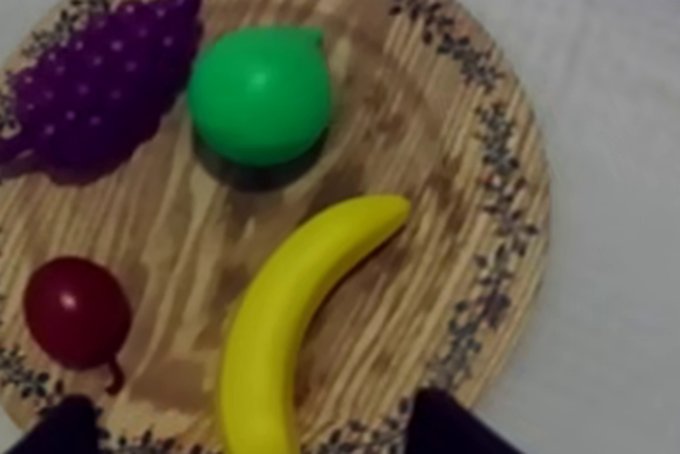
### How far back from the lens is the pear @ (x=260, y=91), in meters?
That's 0.302 meters.

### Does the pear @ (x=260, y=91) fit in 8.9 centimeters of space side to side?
Yes

